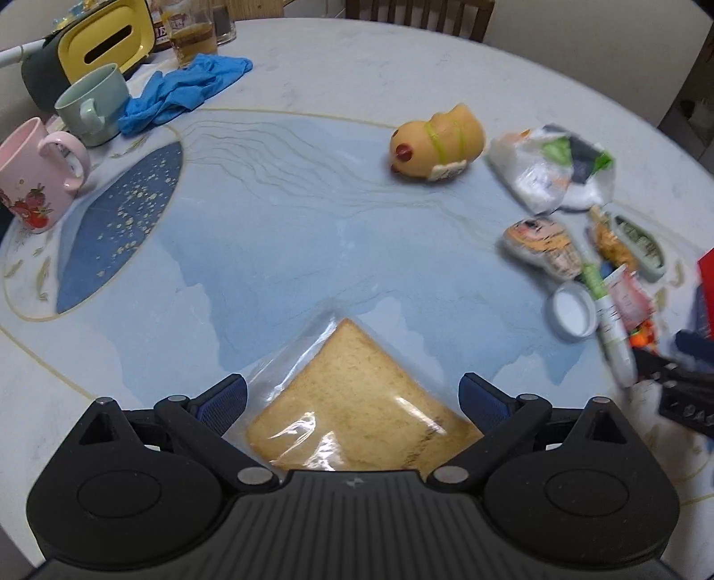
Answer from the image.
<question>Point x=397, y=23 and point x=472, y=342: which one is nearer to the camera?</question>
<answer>point x=472, y=342</answer>
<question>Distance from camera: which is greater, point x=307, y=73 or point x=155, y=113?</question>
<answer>point x=307, y=73</answer>
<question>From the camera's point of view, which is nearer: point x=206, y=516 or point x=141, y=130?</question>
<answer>point x=206, y=516</answer>
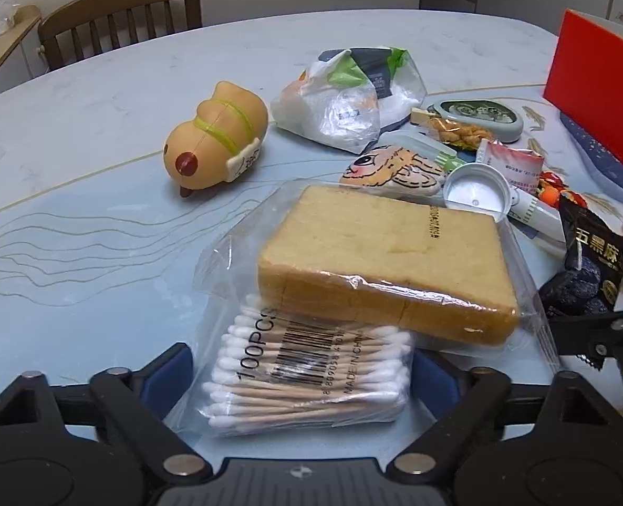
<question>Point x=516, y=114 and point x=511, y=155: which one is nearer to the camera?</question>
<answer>point x=511, y=155</answer>
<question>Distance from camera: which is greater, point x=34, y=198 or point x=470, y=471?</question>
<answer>point x=34, y=198</answer>
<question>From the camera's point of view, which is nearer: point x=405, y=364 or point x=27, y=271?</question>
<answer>point x=405, y=364</answer>
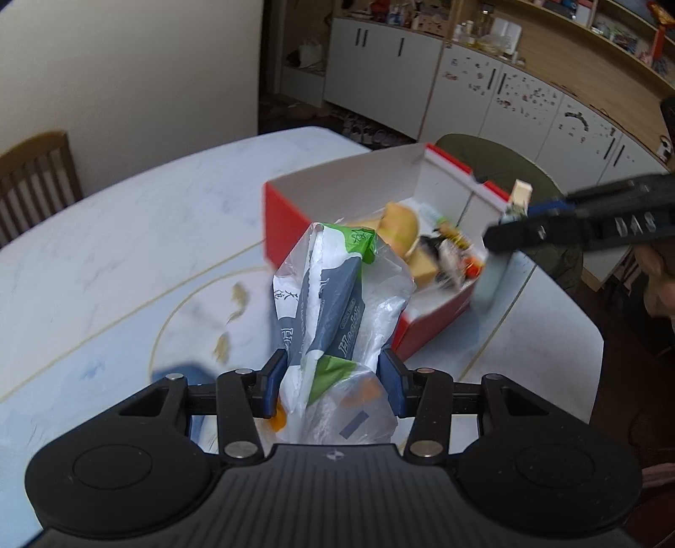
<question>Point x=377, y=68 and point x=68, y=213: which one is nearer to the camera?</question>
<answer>point x=68, y=213</answer>
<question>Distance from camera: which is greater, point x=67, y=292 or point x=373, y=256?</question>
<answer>point x=67, y=292</answer>
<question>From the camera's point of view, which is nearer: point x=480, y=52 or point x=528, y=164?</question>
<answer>point x=528, y=164</answer>
